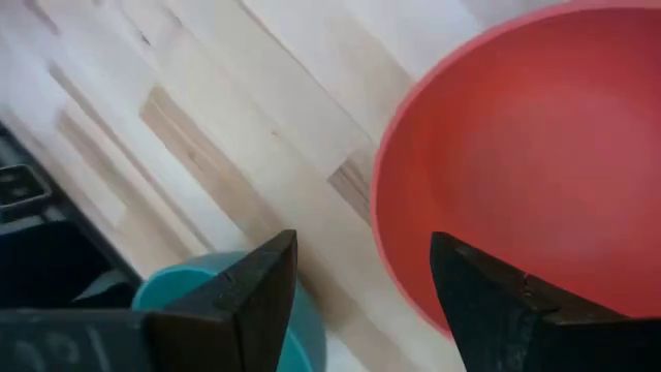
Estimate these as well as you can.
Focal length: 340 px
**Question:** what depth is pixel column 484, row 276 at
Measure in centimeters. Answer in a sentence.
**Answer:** It's about 7.4 cm away.

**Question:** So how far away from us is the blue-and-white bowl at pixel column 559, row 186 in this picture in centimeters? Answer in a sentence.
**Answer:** I don't see the blue-and-white bowl anywhere in the frame.

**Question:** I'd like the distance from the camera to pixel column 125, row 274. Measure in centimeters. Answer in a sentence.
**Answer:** The camera is 33.0 cm from pixel column 125, row 274.

